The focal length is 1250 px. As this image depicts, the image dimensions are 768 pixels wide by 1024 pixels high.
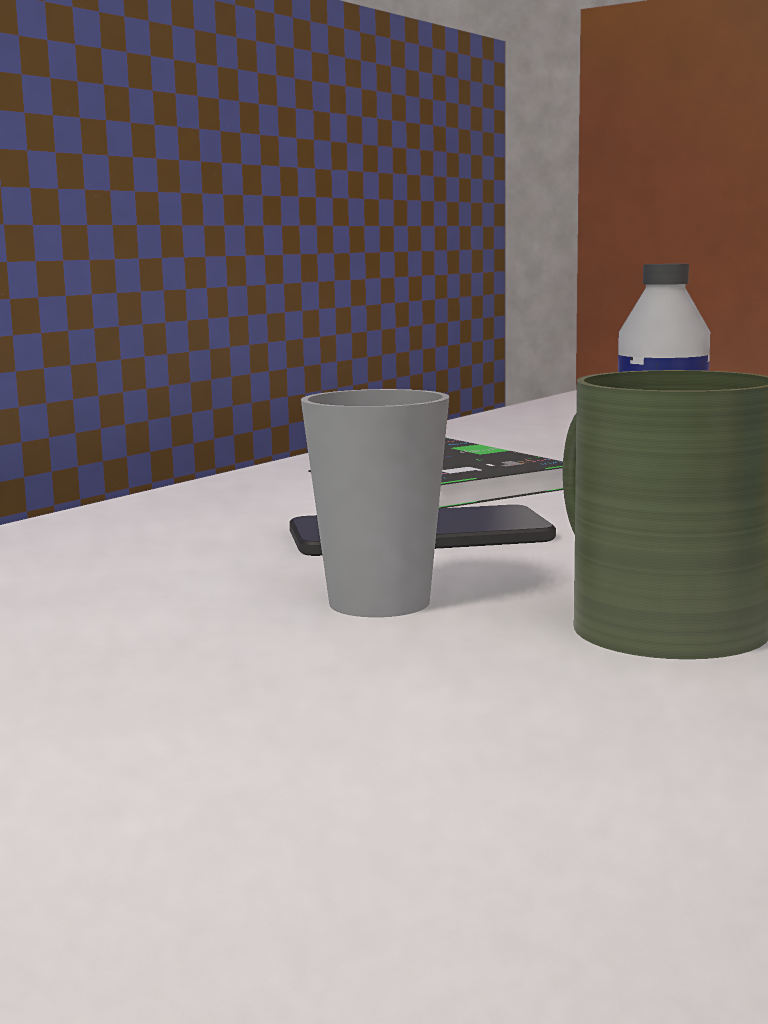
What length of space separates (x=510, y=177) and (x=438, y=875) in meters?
3.189

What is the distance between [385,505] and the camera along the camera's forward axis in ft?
1.801

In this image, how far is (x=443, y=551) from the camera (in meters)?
0.684

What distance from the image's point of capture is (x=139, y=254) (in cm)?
100.3

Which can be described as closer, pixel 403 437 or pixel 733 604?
pixel 733 604

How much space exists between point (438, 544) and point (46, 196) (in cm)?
44.0

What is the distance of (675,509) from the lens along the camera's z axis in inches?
19.22

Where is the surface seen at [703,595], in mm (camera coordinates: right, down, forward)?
(126, 33, 495)

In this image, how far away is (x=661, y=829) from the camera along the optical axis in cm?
35.6

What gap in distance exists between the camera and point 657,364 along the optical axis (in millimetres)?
825

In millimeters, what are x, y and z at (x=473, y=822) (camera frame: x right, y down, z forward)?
(26, 90, 363)

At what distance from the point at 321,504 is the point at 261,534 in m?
0.176

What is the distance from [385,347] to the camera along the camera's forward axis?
1.302m

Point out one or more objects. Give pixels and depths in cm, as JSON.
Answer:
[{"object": "cup", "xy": [377, 494], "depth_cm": 54.7}]

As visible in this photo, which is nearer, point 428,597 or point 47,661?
point 47,661

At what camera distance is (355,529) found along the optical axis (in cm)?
55.4

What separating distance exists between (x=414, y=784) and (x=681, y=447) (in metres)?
0.179

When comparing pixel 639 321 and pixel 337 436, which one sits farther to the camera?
pixel 639 321
